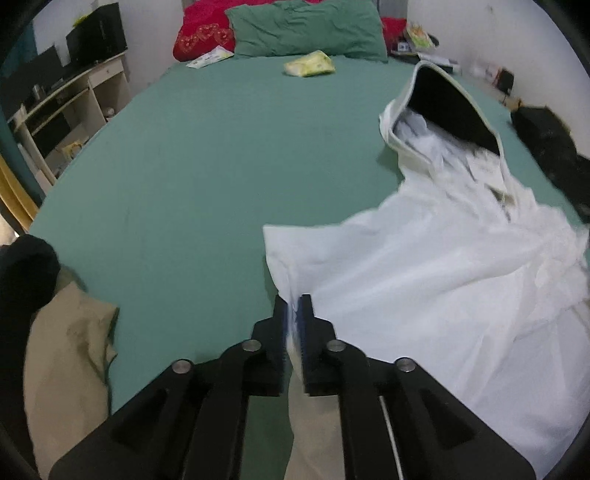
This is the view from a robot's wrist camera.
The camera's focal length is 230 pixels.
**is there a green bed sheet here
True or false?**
True.

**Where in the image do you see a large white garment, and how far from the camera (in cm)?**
(423, 277), 14.1cm

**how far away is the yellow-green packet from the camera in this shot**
42.8cm.

